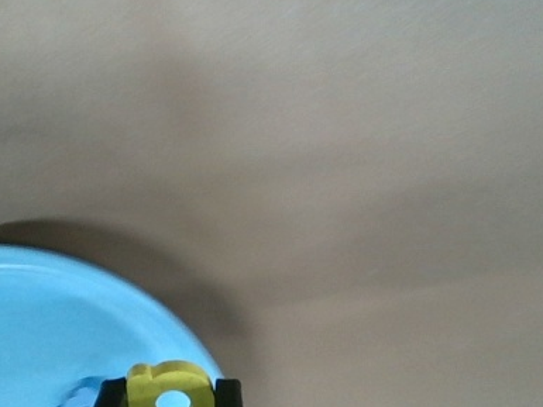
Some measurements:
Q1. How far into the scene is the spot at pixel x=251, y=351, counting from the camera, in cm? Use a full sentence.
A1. From the lens, the spot at pixel x=251, y=351 is about 24.7 cm away.

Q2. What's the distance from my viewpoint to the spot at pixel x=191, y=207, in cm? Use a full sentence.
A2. The distance between the camera and the spot at pixel x=191, y=207 comes out to 22.3 cm.

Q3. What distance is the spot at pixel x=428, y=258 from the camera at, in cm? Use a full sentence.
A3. Judging by eye, the spot at pixel x=428, y=258 is 24.2 cm from the camera.

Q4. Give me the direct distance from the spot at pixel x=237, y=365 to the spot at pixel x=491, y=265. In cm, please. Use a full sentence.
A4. The spot at pixel x=491, y=265 lies at a distance from the spot at pixel x=237, y=365 of about 11.9 cm.

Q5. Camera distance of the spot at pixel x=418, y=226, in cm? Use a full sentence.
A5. The spot at pixel x=418, y=226 is at a depth of 23.7 cm.

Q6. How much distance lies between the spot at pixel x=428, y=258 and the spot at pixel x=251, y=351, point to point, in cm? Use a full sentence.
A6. The straight-line distance between the spot at pixel x=428, y=258 and the spot at pixel x=251, y=351 is 8.7 cm.

